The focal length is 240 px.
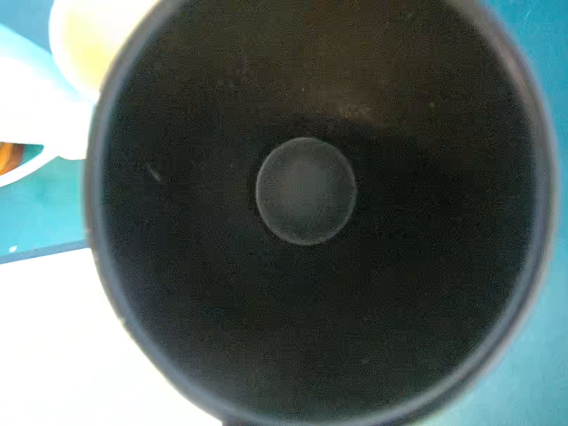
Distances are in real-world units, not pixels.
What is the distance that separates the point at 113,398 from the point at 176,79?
0.325 m

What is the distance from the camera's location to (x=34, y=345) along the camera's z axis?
0.277 m

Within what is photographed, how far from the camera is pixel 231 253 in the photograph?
0.323 ft

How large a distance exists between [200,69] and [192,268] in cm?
5.7

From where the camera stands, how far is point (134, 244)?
0.064 meters

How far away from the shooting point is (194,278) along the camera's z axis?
7.9 cm

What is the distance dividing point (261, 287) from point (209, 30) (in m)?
0.082

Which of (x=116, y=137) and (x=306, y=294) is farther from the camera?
(x=306, y=294)

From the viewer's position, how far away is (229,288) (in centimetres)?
8.7

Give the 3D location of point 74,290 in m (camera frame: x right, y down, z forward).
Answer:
(-0.220, 0.075, 0.267)

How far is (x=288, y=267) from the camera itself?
0.379 ft

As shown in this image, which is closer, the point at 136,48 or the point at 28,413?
the point at 136,48

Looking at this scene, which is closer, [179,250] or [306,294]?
[179,250]

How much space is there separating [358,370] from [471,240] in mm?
47

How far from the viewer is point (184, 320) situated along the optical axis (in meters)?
0.068

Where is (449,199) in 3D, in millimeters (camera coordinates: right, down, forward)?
(54, -4, 76)

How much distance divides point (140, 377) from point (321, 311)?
260 millimetres

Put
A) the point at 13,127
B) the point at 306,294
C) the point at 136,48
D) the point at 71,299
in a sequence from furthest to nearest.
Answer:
the point at 71,299
the point at 13,127
the point at 306,294
the point at 136,48

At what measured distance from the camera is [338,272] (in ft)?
0.361

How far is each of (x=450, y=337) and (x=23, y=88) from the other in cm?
28.2

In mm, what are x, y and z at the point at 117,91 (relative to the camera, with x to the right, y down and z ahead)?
(-37, -26, 54)

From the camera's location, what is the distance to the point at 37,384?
27.8 cm

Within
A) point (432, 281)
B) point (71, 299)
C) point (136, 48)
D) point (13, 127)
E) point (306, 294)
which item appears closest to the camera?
point (136, 48)
